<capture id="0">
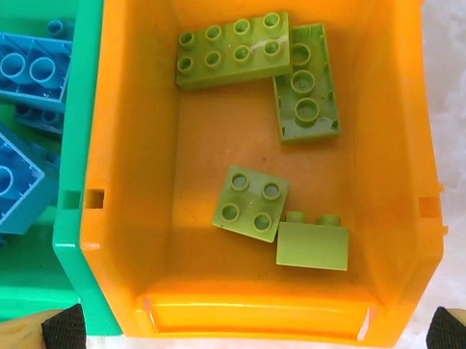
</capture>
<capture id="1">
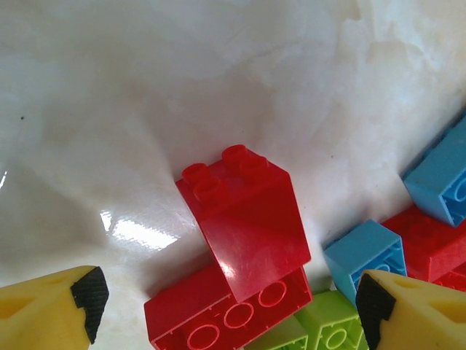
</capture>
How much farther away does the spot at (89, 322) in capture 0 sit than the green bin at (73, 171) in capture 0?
0.027 m.
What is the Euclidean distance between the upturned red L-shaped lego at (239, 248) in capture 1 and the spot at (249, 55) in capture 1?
0.067 m.
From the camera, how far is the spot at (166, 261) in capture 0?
0.197 m.
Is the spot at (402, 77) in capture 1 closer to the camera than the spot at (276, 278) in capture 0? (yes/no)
Yes.
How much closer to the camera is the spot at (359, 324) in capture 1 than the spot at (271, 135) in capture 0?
0.060 m.
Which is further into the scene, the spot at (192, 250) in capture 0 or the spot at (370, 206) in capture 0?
The spot at (192, 250) in capture 0.
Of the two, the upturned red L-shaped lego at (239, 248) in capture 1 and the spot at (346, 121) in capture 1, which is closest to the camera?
The upturned red L-shaped lego at (239, 248) in capture 1.
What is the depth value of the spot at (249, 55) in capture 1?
0.102 m.
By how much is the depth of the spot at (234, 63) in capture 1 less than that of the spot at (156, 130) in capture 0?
0.078 m.
